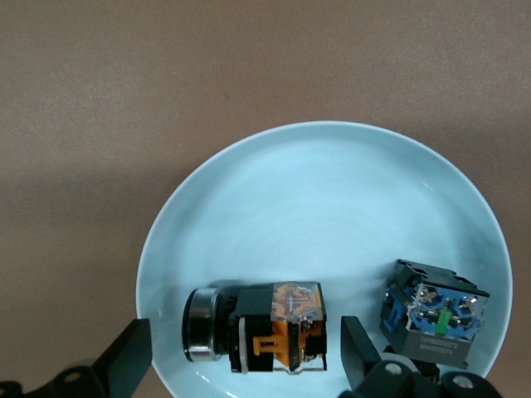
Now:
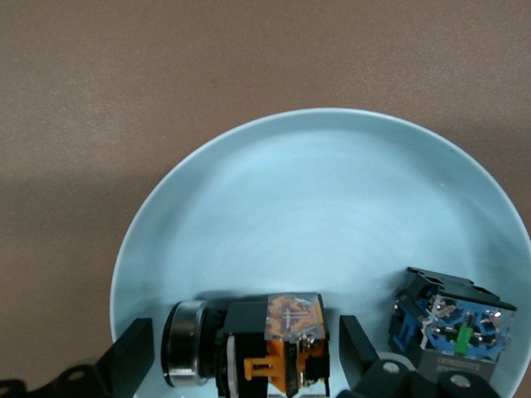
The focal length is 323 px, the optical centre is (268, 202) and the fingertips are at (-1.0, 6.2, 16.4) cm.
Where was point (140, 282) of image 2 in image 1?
[161, 273]
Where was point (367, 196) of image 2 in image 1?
[362, 196]
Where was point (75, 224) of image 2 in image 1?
[103, 220]
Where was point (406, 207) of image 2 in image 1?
[395, 206]
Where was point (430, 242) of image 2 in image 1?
[417, 237]
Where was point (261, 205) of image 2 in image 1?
[268, 204]
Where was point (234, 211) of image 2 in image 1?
[243, 210]
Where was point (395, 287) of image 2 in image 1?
[386, 277]
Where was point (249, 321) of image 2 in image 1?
[257, 306]
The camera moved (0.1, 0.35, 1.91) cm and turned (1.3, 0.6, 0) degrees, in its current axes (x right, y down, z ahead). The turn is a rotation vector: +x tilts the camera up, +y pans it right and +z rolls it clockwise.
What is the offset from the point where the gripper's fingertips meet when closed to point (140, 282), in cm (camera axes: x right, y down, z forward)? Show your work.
Same point in image 1: (161, 273)
Lens distortion: small
Corrected for the turn = (161, 273) rotated by (-1.3, -0.6, 0) degrees = (157, 281)
Parallax in x = 157 - 140 = 17 px
Pixels from centre = 157 - 268 = -111 px
Depth = (focal length · move right - pixels from centre · move ahead) / parallax = (323 · 0.1 - (-111) · 1.91) / 17 = (32.3 - (-212.01)) / 17 = 244.31 / 17 = 14.4 cm
Right of the camera = (x - centre x) · depth / focal length = (140 - 268) · 14.4 / 323 = -5.7 cm
Down from the camera = (y - centre y) · depth / focal length = (282 - 202) · 14.4 / 323 = 3.6 cm
From the fingertips = (right, down, depth) - fingertips = (-5.7, 3.6, 14.4) - (-1.0, 6.2, 16.4) = (-4.7, -2.6, -2.0) cm
If I closed now, would that point be between the fingertips? no
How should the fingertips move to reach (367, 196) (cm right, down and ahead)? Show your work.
Same point in image 1: (362, 196)
Lens distortion: small
Corrected for the turn = (362, 196) rotated by (-1.3, -0.6, 0) degrees = (358, 203)
Parallax in x = 358 - 367 = -9 px, too small to triangulate
Depth ≈ 14.5 cm
Right of the camera = (x - centre x) · depth / focal length = (367 - 268) · 14.5 / 323 = 4.4 cm
Down from the camera = (y - centre y) · depth / focal length = (196 - 202) · 14.5 / 323 = -0.3 cm
From the fingertips = (right, down, depth) - fingertips = (4.4, -0.3, 14.5) - (-1.0, 6.2, 16.4) = (5.4, -6.5, -1.9) cm
If I closed now, would that point be between the fingertips? no
